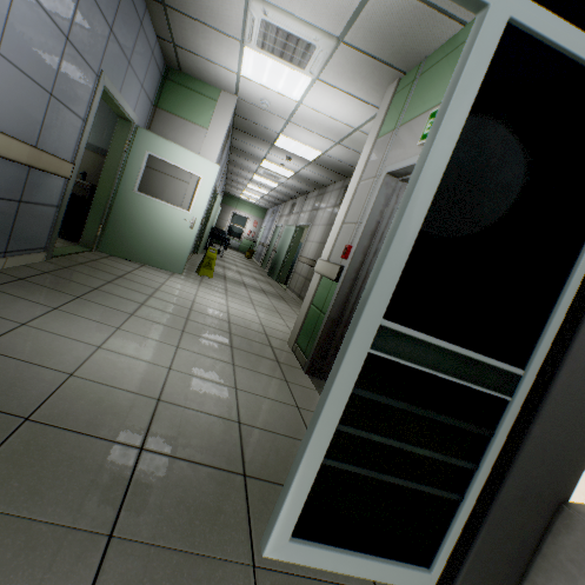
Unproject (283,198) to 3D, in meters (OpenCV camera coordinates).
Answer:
(-0.47, -4.22, 16.91)

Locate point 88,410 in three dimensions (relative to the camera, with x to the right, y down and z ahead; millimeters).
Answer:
(-1004, 579, 1794)

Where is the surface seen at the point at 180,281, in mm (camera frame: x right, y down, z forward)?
(-1865, -176, 6143)

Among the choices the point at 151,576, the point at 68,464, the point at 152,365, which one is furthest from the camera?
the point at 152,365

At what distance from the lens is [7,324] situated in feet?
7.62

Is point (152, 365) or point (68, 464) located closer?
point (68, 464)

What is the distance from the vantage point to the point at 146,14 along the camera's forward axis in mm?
4691

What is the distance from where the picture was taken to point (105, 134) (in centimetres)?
624

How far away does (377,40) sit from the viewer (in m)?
3.72

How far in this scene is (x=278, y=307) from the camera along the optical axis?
7.47 meters

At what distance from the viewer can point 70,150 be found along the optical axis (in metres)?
3.89

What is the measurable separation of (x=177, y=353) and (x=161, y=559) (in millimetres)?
1895

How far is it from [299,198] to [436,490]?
14.0 metres

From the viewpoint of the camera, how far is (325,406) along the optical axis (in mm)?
1316

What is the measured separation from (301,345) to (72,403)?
2759 millimetres

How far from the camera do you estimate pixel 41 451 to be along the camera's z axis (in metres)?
1.42

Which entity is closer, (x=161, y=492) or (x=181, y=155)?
(x=161, y=492)

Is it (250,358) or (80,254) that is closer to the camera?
(250,358)

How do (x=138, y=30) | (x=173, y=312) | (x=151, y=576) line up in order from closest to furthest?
(x=151, y=576) → (x=173, y=312) → (x=138, y=30)

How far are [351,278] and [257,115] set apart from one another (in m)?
4.88

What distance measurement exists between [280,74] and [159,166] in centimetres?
269

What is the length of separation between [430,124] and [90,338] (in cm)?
306

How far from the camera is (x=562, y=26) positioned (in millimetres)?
1247
